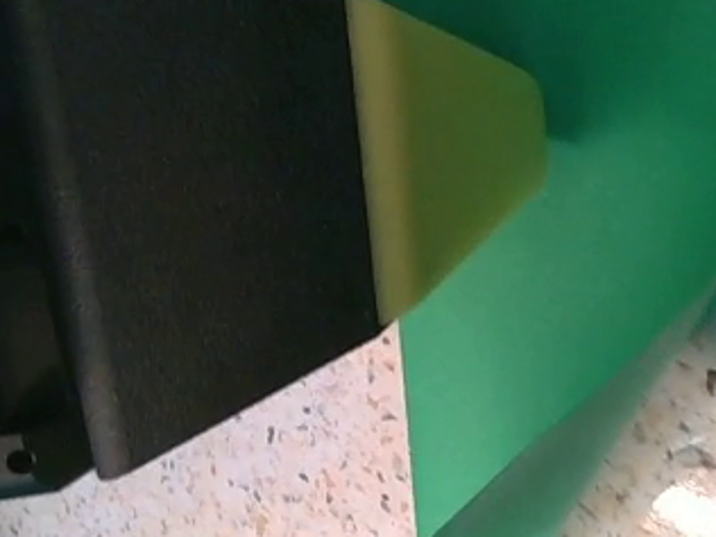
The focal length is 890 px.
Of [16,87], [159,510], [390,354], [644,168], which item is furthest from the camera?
[159,510]

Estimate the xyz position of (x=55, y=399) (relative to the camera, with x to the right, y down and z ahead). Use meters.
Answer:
(-0.035, 0.015, 0.104)

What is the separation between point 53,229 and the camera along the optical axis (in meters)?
0.086

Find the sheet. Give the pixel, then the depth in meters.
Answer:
(676, 39), 0.116 meters

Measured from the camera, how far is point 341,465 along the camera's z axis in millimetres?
181

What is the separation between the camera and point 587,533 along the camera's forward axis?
139mm

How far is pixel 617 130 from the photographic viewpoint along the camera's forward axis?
0.124 metres

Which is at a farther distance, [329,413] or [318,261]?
[329,413]

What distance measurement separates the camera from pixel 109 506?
0.260 meters

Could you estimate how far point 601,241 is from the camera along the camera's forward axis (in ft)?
0.422

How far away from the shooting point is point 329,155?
94 millimetres

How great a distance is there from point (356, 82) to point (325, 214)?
1.4 centimetres

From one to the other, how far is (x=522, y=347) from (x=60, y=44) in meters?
0.086

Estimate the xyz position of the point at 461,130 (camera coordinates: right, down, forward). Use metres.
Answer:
(0.012, -0.016, 0.105)

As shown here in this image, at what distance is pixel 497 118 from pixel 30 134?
5.5 cm

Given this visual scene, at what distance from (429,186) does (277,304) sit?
22mm

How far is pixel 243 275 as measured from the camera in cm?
9.2

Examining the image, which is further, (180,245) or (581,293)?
(581,293)
